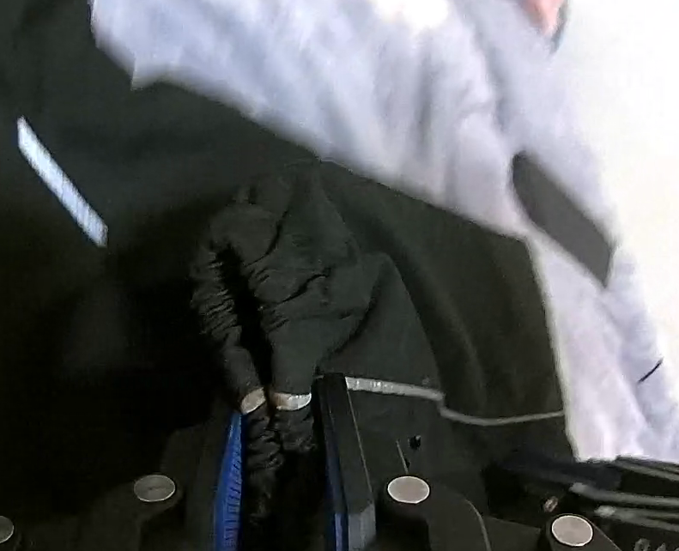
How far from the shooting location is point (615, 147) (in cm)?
61.9

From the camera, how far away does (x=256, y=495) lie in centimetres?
10.9

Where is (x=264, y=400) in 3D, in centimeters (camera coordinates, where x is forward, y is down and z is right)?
(11.3, 2.7, -1.6)

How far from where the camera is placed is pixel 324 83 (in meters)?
0.333

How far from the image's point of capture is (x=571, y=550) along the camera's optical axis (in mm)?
66

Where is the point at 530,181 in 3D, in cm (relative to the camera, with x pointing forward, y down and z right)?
(47.1, -8.6, 18.0)

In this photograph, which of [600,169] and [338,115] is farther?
[600,169]

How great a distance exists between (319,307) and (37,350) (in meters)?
0.104

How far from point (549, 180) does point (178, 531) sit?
0.493 meters

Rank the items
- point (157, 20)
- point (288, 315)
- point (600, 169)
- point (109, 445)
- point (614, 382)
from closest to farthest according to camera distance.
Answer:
point (288, 315) < point (109, 445) < point (157, 20) < point (614, 382) < point (600, 169)

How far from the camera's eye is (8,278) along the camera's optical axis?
15.9cm

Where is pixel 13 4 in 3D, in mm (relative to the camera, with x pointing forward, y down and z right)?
(169, -113, -134)

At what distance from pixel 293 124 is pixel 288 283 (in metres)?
0.198

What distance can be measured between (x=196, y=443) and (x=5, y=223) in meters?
0.126

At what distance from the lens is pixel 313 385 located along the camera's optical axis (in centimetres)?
11.6

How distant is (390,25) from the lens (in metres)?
0.413

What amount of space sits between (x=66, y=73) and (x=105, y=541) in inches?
7.54

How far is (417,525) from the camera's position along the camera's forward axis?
74 millimetres

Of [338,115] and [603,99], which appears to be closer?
[338,115]

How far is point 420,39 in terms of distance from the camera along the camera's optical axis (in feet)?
1.415

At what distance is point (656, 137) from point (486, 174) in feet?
1.126

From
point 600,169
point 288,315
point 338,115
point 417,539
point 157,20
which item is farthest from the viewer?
point 600,169

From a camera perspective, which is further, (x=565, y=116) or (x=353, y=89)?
(x=565, y=116)
